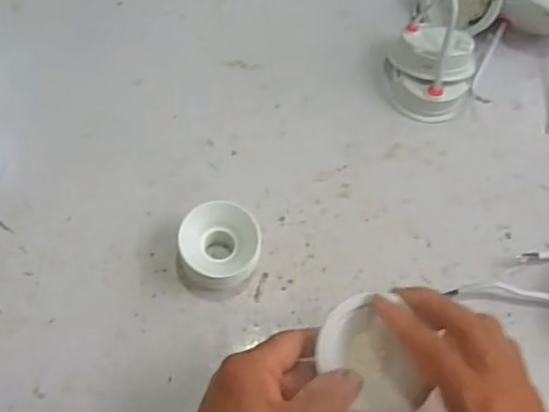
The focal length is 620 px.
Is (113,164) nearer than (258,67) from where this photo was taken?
Yes

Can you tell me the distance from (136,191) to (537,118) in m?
0.345

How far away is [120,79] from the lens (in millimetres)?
531

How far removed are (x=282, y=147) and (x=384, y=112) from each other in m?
0.095

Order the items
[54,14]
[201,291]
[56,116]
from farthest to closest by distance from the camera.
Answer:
[54,14], [56,116], [201,291]

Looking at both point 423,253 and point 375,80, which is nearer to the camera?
point 423,253

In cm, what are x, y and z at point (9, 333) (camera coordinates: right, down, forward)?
(-19.2, 9.2, 43.1)

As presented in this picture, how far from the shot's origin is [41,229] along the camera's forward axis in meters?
0.466

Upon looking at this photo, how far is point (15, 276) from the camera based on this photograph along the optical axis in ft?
1.473

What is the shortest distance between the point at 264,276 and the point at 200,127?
0.464 feet

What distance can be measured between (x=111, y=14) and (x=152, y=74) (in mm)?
84

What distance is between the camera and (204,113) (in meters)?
0.524

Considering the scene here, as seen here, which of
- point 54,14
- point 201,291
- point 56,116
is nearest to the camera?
point 201,291

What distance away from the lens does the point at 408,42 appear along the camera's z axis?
0.525m

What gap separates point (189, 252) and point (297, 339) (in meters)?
0.103

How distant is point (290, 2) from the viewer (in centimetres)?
58.5

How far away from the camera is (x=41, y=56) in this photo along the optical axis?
1.737 ft

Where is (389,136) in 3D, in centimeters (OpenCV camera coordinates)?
(9.4, -5.9, 52.6)

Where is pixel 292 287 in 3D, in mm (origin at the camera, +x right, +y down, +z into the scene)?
(12, 60, 463)

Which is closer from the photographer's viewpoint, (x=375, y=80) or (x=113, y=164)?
(x=113, y=164)

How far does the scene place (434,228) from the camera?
0.495 meters

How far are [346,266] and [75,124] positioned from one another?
0.250 metres

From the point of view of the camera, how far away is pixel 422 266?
1.579 ft
